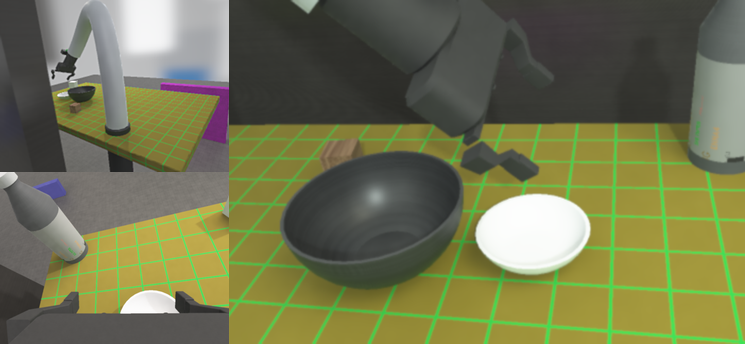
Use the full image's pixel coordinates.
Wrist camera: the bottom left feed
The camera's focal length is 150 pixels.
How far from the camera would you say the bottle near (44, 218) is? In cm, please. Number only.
23.9

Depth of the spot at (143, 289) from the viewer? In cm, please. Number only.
26.9

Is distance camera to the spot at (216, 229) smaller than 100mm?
no

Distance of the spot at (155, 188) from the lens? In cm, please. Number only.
173.3

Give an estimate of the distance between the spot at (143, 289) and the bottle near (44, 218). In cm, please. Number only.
20.8

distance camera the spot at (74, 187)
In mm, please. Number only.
2301

